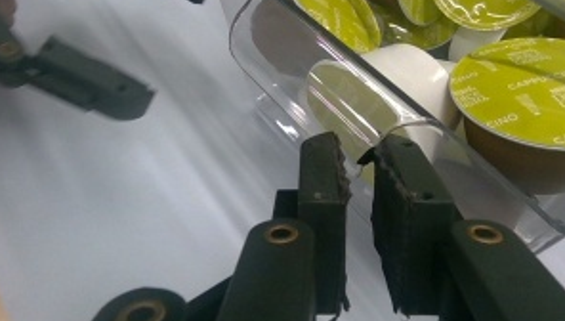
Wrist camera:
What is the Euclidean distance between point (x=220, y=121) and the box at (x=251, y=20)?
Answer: I'd say 9.1 centimeters.
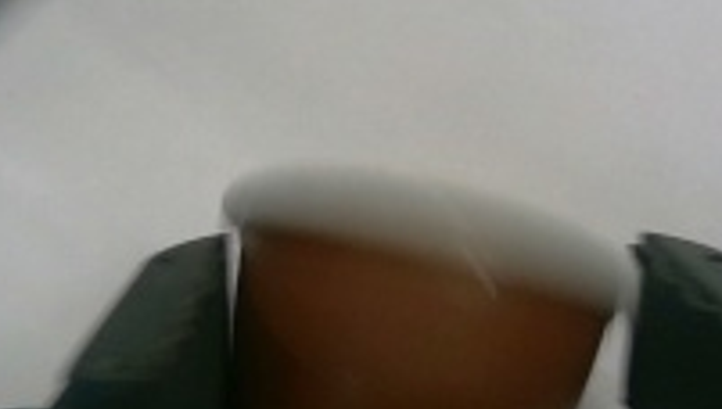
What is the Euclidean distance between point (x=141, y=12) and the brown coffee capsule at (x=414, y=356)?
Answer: I'd say 9.7 centimeters.
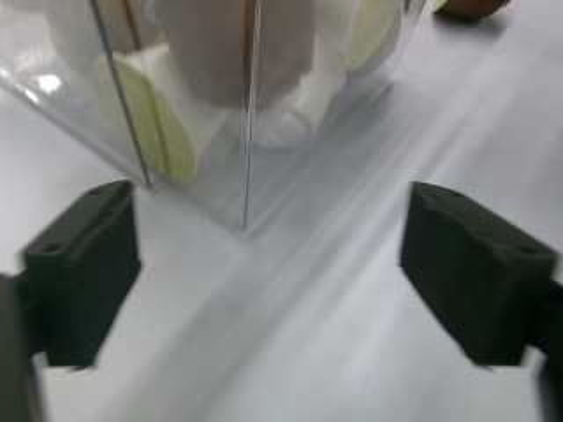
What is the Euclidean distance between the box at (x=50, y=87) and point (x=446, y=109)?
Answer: I'd say 21.2 centimeters.
